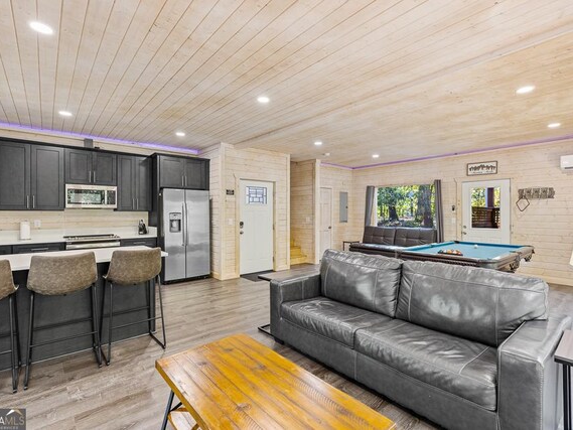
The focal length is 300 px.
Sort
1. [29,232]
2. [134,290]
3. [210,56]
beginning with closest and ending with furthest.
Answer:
[210,56] → [134,290] → [29,232]

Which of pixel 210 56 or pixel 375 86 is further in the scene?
pixel 375 86

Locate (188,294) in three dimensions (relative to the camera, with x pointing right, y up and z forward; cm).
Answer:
(-156, -127, 483)

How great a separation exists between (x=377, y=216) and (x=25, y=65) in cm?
773

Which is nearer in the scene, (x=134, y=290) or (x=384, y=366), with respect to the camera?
(x=384, y=366)

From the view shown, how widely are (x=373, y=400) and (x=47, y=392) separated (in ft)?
7.85

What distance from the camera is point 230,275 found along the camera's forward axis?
597 centimetres

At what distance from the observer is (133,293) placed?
3201 millimetres

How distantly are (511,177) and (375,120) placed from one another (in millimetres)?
3628

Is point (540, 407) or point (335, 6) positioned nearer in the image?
point (540, 407)

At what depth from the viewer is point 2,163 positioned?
174 inches

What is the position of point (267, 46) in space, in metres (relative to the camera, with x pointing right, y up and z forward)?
(-0.16, 1.38, 2.50)

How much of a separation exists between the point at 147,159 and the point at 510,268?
6145mm

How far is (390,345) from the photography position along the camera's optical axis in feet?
6.74

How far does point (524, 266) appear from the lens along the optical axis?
5926mm

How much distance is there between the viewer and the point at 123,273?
278 cm

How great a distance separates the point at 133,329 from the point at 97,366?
1.91 ft

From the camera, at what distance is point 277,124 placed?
4.65 meters

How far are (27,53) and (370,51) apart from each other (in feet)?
9.54

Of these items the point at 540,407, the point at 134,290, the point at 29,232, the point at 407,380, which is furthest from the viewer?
the point at 29,232

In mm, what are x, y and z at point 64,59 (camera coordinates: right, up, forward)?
(-1955, 1368, 2667)

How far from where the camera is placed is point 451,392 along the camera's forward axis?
1.74m

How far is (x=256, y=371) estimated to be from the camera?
5.59 ft
